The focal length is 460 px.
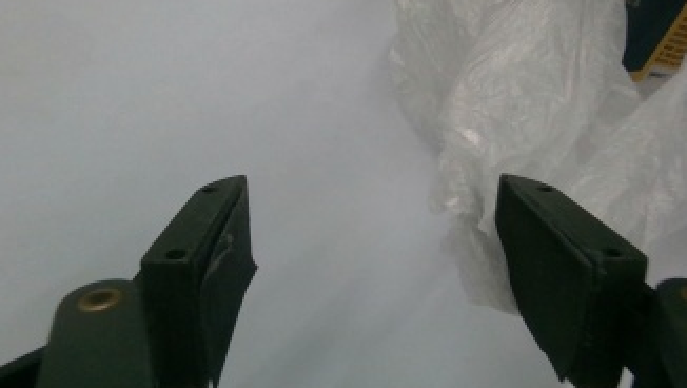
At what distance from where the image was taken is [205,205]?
8.7cm

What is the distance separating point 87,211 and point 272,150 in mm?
82

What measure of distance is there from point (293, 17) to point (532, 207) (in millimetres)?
227

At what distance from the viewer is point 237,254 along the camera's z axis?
9.0 centimetres

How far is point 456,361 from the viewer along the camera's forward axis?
16.4 centimetres

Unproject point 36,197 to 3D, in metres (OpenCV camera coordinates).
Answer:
(-0.128, 0.001, 0.186)

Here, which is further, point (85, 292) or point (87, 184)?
point (87, 184)

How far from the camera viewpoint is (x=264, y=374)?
0.155 m

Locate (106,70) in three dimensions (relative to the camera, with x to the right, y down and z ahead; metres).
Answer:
(-0.125, -0.065, 0.234)

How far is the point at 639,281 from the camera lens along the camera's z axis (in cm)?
7.0

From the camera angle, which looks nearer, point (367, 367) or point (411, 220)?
point (367, 367)

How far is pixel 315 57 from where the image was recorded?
254 mm

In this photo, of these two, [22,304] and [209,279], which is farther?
[22,304]

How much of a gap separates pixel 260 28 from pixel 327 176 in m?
0.115

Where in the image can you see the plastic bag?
(555,106)

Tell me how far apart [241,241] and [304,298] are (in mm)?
84

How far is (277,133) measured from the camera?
21.9 centimetres

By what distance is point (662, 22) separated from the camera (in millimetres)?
186
